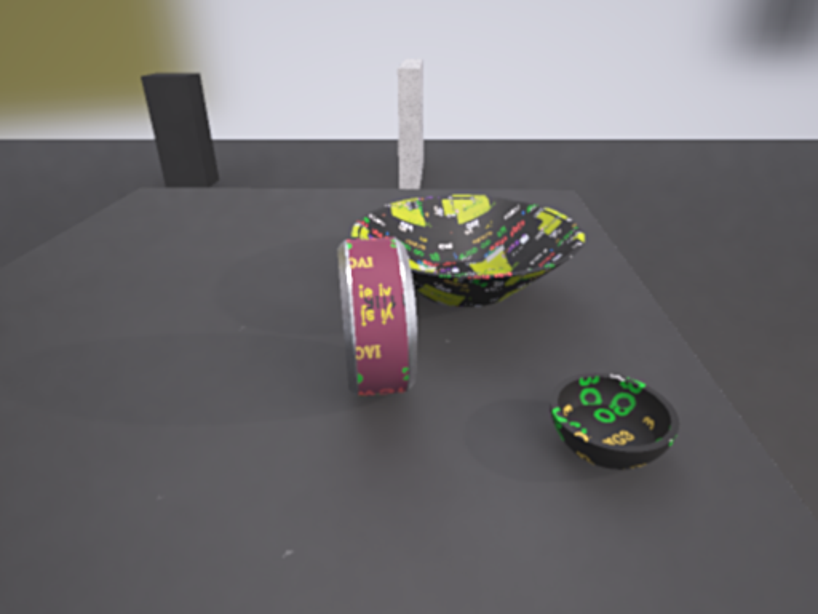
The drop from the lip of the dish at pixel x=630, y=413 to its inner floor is 0.014 meters.
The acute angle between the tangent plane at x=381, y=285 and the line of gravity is 50°.
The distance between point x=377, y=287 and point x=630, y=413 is 0.147 meters.
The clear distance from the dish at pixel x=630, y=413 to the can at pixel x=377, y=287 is 0.068 meters.
